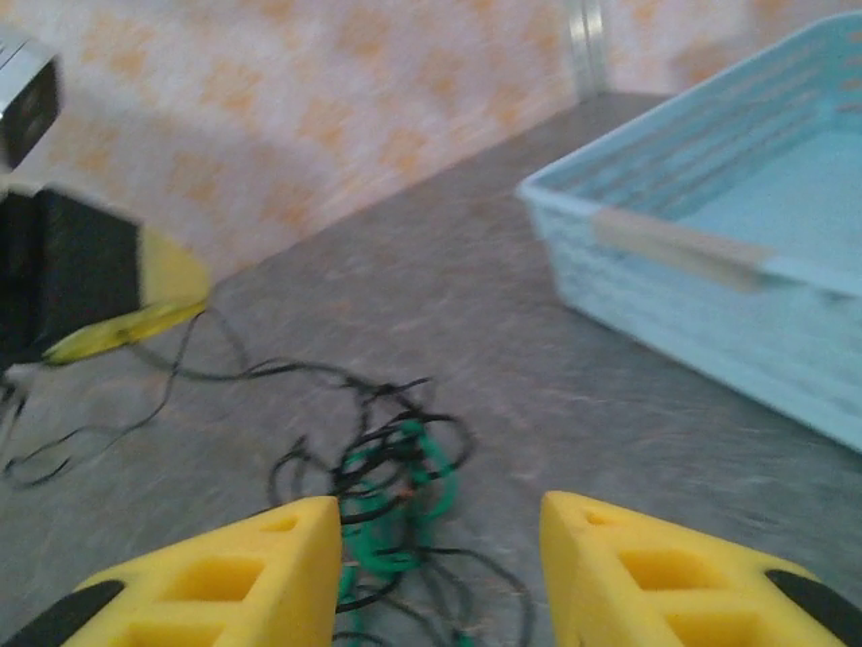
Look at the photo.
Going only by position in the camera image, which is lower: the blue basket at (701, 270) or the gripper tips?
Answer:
the gripper tips
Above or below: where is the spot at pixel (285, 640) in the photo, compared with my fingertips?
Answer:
below
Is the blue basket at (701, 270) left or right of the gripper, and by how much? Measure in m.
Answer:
right 0.099 m
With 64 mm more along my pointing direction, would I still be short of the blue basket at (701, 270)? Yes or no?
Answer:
yes
